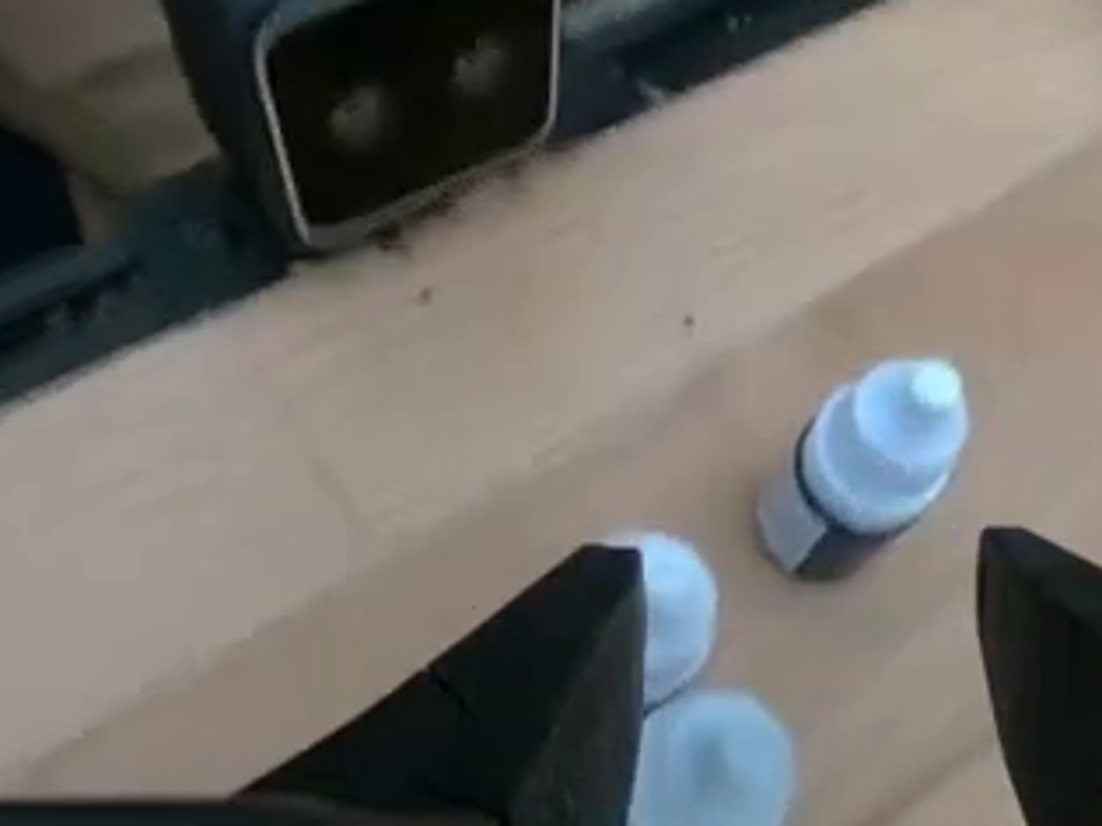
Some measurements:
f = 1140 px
* **width across the small white-capped bottle @ (865, 474) (cm):** 1.8
* **shallower of the small white-capped bottle @ (865, 474) and the white cap @ (711, 796):** white cap
